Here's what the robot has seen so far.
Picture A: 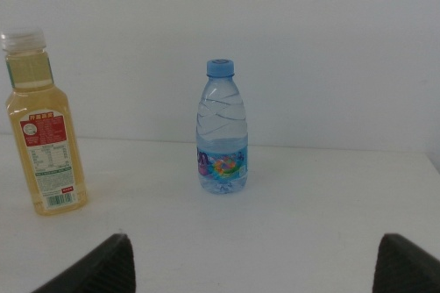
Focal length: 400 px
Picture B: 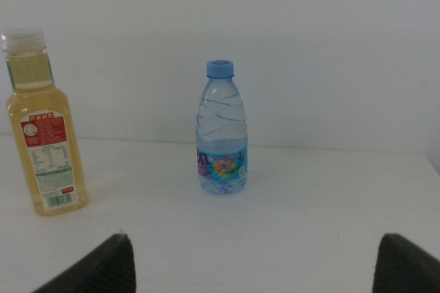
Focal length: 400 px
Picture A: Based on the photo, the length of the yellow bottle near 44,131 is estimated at 20.1 cm.
